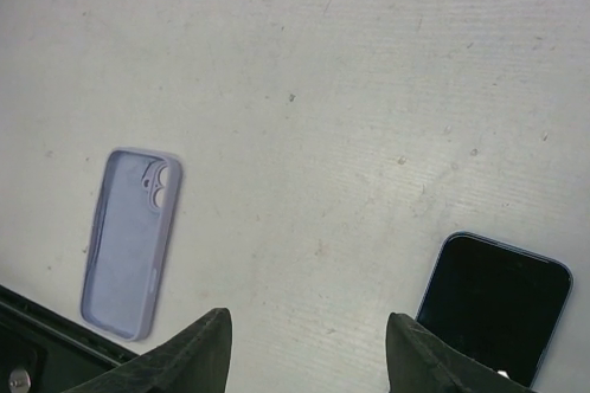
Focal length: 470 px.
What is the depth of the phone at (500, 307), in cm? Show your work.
Actual span ≈ 6.9 cm
Opposite edges: (430, 279), (554, 329)
Span in the image = √((554 - 430)² + (329 - 279)²) = 134 px
Depth = focal length × actual span / span in the image = 470 × 6.9 / 134 = 24.2 cm
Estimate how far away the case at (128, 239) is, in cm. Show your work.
Actual span ≈ 15.4 cm
Opposite edges: (110, 332), (147, 150)
Span in the image = √((147 - 110)² + (332 - 150)²) = 186 px
Depth = focal length × actual span / span in the image = 470 × 15.4 / 186 = 38.9 cm
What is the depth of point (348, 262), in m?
0.30
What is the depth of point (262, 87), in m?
0.33
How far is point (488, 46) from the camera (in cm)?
26.9
